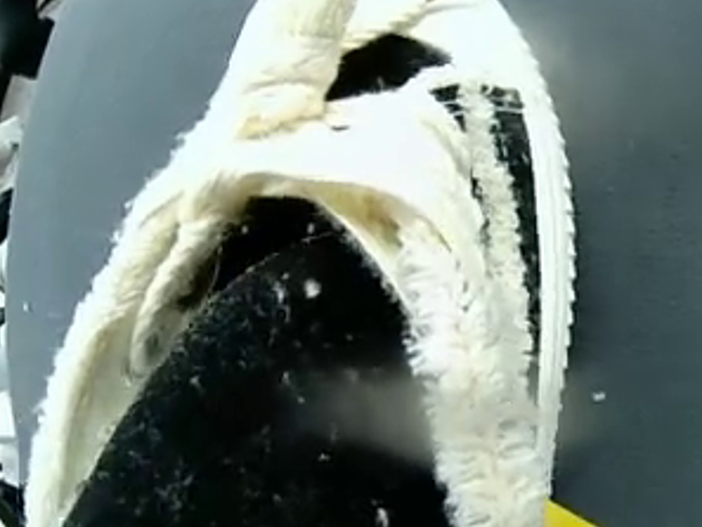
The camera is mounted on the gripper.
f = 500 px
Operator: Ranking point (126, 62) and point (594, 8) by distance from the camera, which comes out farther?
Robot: point (126, 62)
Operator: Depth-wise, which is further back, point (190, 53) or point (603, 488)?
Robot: point (190, 53)
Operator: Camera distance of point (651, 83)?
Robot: 13.2 centimetres
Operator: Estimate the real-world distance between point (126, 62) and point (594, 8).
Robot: 21.4 centimetres
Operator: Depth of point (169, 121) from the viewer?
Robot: 20.3 centimetres
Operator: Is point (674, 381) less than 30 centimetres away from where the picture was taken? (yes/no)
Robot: yes
